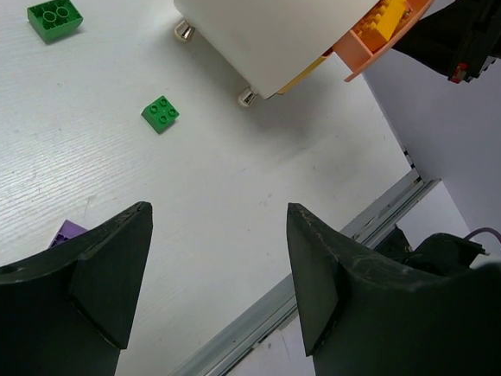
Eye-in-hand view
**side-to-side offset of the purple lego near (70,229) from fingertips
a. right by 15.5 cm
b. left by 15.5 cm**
b

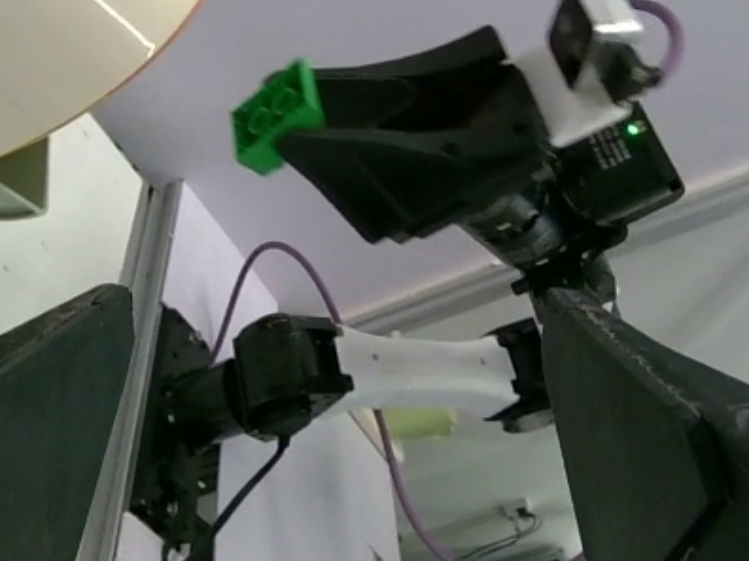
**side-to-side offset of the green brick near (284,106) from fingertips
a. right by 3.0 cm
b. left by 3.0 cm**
b

